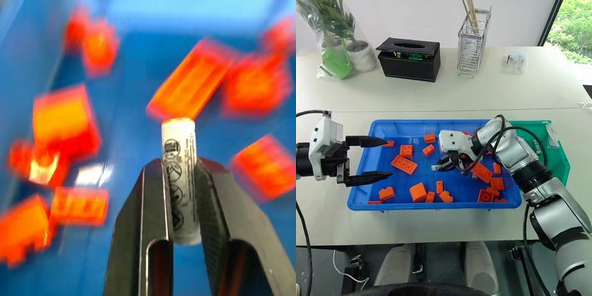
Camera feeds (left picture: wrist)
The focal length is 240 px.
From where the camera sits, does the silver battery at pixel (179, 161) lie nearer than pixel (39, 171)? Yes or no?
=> yes
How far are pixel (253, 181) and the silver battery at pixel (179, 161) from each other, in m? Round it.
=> Around 0.09m.
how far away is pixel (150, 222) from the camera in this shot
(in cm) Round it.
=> Roughly 6cm from the viewpoint.
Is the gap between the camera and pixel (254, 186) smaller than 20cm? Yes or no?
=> yes
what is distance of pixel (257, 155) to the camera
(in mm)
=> Roughly 164mm from the viewpoint.
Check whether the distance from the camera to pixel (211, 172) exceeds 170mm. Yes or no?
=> no
